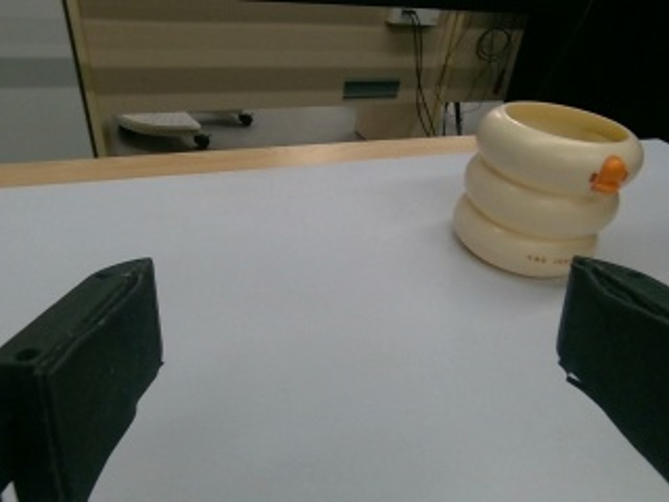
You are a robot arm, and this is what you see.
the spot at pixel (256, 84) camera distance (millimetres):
1418
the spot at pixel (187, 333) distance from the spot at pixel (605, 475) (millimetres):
212
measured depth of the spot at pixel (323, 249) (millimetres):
327
